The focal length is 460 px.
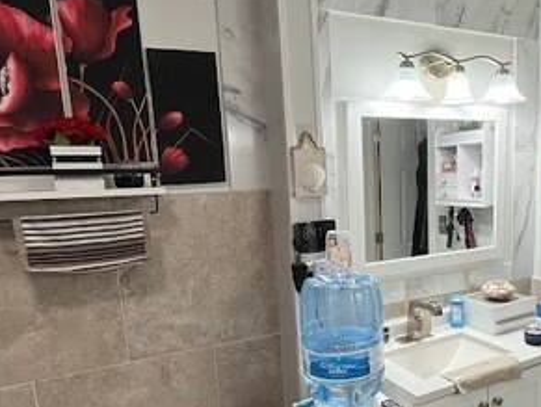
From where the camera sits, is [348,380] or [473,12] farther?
[473,12]

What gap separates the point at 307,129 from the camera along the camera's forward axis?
154 cm

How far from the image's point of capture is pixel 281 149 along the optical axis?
1.55 metres

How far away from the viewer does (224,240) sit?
163cm

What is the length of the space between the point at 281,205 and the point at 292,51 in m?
0.49

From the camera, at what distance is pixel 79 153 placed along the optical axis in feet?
4.53

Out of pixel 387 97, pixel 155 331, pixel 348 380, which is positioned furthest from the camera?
pixel 387 97

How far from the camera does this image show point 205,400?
160cm

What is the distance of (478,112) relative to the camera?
6.58 feet

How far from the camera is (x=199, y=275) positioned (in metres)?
1.60

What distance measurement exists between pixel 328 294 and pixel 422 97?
92 centimetres

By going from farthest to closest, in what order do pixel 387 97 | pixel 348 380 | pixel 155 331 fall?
pixel 387 97
pixel 155 331
pixel 348 380

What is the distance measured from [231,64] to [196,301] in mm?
804

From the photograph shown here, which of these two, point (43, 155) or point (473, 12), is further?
point (473, 12)

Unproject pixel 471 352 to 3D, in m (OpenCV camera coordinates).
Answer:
(0.86, 0.63, 1.77)

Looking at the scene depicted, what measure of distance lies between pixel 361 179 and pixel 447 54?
26.8 inches

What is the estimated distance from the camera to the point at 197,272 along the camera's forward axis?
1601 mm

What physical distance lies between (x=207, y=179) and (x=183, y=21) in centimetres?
49

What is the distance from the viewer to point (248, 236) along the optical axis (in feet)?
5.42

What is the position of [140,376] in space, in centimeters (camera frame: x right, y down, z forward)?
(-41, 58, 155)

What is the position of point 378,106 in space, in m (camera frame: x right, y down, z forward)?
(0.45, -0.38, 1.85)

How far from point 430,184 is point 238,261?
0.93 metres

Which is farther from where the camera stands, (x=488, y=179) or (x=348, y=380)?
(x=488, y=179)
